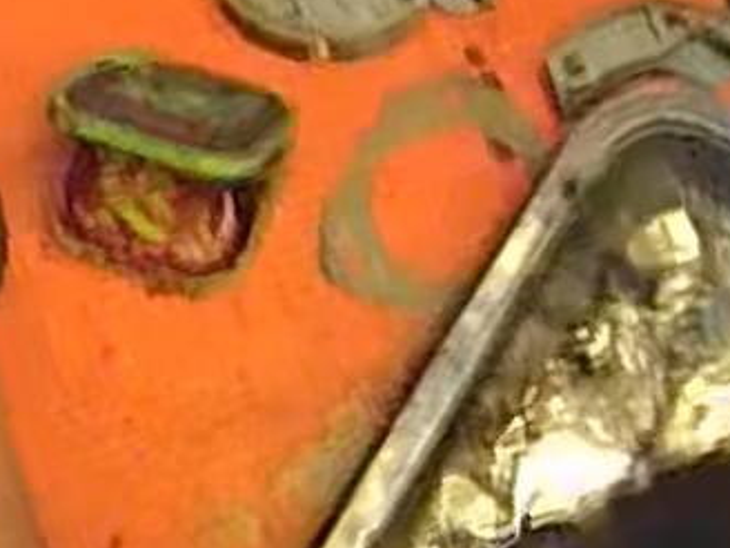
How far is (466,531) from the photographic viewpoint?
1.813 feet

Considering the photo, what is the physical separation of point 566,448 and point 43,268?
20.7 cm

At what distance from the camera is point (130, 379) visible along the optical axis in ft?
1.909

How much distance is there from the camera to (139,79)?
0.584 m

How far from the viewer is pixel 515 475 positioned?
560mm

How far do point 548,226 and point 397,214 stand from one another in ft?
0.256

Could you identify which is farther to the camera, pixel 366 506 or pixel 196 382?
pixel 196 382

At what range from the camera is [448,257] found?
60.1cm

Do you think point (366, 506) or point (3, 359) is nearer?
point (366, 506)

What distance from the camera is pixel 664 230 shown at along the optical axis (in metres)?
0.585

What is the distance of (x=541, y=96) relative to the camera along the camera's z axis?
61.5cm

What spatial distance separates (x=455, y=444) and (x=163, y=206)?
14.8cm

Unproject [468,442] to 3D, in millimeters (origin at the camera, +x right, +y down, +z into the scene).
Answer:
(37, 60, 562)

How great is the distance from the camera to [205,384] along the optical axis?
0.586m

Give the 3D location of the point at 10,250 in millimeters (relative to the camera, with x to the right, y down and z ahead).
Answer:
(-134, -9, 592)

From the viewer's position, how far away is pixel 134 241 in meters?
0.600

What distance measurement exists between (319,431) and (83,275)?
0.108 meters

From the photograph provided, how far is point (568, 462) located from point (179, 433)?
143 millimetres

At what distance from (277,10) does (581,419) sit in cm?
20.1

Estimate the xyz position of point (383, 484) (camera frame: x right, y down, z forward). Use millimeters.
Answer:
(6, 71, 527)
